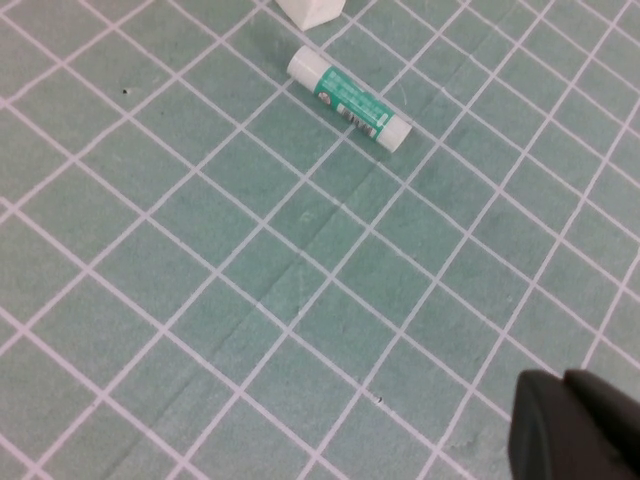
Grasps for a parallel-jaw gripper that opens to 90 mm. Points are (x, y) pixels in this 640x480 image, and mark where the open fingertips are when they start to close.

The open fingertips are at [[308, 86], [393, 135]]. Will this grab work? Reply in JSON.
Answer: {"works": false, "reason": "too_narrow"}

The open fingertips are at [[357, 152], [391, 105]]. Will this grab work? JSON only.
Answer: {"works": true}

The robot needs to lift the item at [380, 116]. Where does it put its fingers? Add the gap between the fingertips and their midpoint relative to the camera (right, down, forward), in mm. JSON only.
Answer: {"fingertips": [[316, 133], [370, 80]], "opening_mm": 60, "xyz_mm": [20, -90, 382]}

